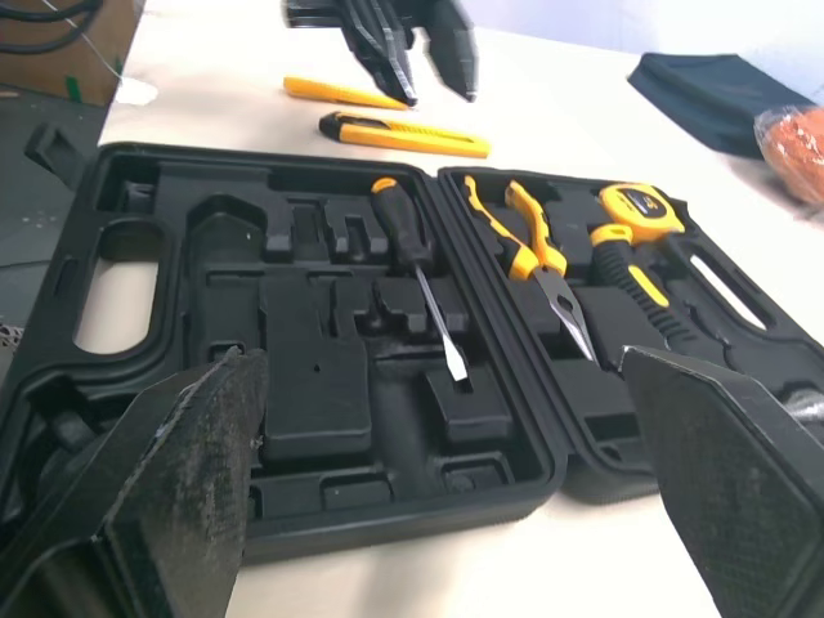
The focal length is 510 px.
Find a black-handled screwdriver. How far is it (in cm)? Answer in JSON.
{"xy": [395, 213], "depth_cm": 28.9}
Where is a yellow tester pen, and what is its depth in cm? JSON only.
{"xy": [344, 128], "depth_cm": 39.0}
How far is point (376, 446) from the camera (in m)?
0.194
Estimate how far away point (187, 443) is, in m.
0.064
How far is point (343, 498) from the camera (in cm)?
17.8
